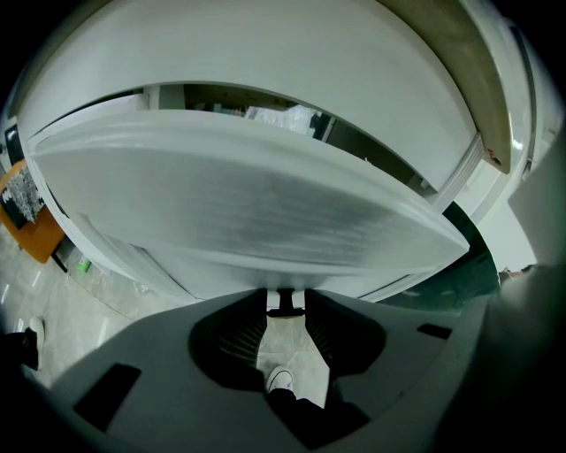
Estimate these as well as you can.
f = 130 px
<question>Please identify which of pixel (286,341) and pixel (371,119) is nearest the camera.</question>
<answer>pixel (371,119)</answer>
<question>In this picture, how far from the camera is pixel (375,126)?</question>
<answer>roughly 6.8 centimeters</answer>
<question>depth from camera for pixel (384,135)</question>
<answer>roughly 7.8 centimeters</answer>
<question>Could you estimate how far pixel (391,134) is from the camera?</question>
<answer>roughly 7.1 centimeters</answer>
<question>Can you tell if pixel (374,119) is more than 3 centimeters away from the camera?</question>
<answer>yes</answer>
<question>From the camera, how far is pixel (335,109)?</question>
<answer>roughly 6.4 centimeters</answer>
